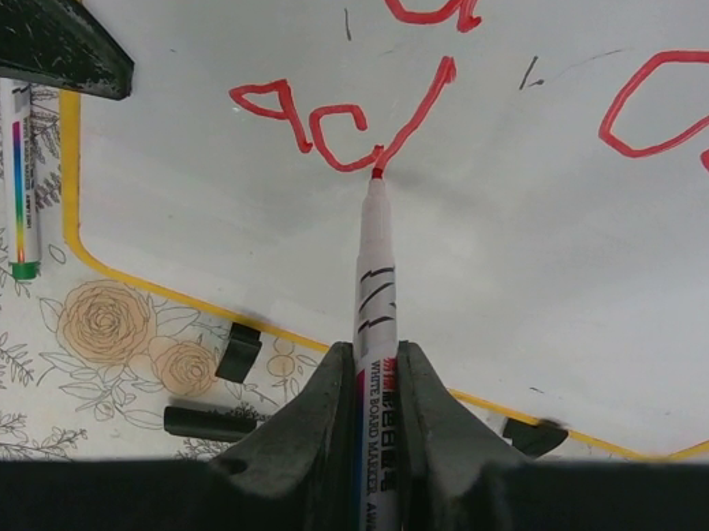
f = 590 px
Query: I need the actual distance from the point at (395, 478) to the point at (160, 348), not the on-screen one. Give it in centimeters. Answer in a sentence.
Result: The point at (395, 478) and the point at (160, 348) sit about 19.1 cm from each other.
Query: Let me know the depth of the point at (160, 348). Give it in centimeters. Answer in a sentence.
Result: The estimated depth of the point at (160, 348) from the camera is 27.1 cm.
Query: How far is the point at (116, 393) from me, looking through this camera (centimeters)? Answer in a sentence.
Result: The distance from the camera to the point at (116, 393) comes out to 27.1 cm.
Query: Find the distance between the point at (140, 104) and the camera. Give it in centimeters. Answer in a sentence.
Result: The estimated depth of the point at (140, 104) from the camera is 17.3 cm.
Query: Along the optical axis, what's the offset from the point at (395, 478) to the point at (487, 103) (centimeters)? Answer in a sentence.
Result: The offset in depth of the point at (487, 103) relative to the point at (395, 478) is 4.6 cm.
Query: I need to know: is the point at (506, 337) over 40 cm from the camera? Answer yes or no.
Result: no
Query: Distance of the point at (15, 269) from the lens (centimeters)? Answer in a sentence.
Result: From the viewpoint of this photo, the point at (15, 269) is 24.7 cm away.
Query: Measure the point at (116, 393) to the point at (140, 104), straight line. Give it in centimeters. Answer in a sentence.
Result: The point at (116, 393) and the point at (140, 104) are 15.1 cm apart.
